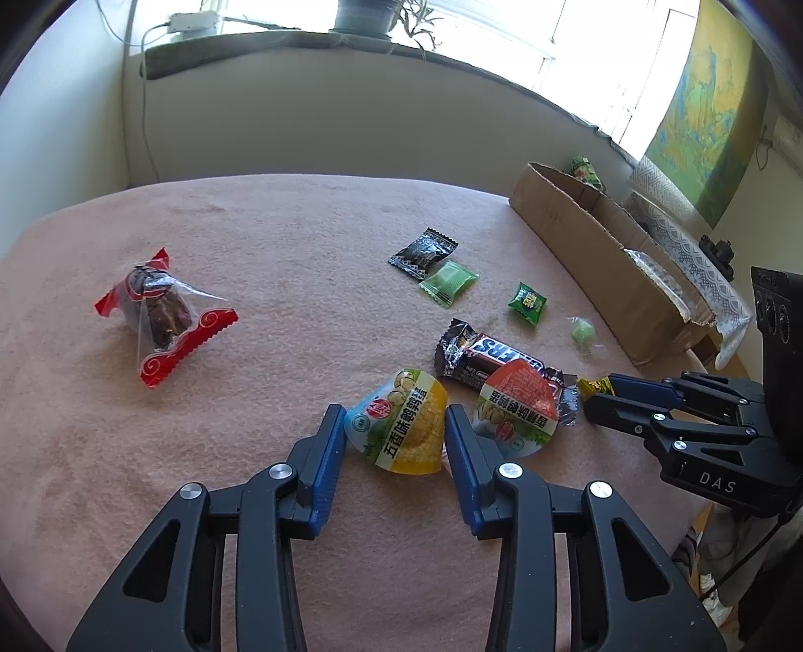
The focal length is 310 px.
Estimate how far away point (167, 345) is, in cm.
11.1
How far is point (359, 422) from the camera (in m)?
0.112
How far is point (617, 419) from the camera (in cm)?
13.4
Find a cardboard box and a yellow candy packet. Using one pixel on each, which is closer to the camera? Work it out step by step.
Cardboard box: at (586, 229), depth ≈ 22.9 cm
Yellow candy packet: at (397, 424), depth ≈ 11.2 cm
Depths: 11.2 < 22.9
Closer to the camera: yellow candy packet
